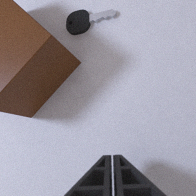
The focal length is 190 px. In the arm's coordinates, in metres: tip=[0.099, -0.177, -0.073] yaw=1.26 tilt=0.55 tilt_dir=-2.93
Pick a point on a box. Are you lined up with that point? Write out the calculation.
Box: at (20, 60)
Where the gripper would land: (119, 163)
Offset right in the image ≈ -0.054 m
Offset up in the image ≈ 0.070 m
Image right, in the arm's axes = (cos(yaw), sin(yaw)) = (cos(1.26), sin(1.26)) = (0.306, 0.952)
Image up, in the arm's axes = (-sin(yaw), cos(yaw)) = (-0.952, 0.306)
Move = offset right × image right + offset up × image up = -0.054 × (0.306, 0.952) + 0.070 × (-0.952, 0.306) = (-0.083, -0.030) m
Goal = tip + move = (0.099, -0.177) + (-0.083, -0.030) = (0.016, -0.207) m
Length of the move = √((-0.083)² + (-0.030)²) = 0.088 m
Lined up (within 0.02 m)? 0.088 ≥ 0.02, so no
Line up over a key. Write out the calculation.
Key: at (85, 20)
Where the gripper would land: (119, 163)
Offset right in the image ≈ -0.025 m
Offset up in the image ≈ 0.124 m
Image right, in the arm's axes = (cos(yaw), sin(yaw)) = (cos(1.26), sin(1.26)) = (0.306, 0.952)
Image up, in the arm's axes = (-sin(yaw), cos(yaw)) = (-0.952, 0.306)
Move = offset right × image right + offset up × image up = -0.025 × (0.306, 0.952) + 0.124 × (-0.952, 0.306) = (-0.126, 0.014) m
Goal = tip + move = (0.099, -0.177) + (-0.126, 0.014) = (-0.027, -0.163) m
Length of the move = √((-0.126)² + 0.014²) = 0.127 m
Lined up already (within 0.02 m)? 0.127 ≥ 0.02, so no
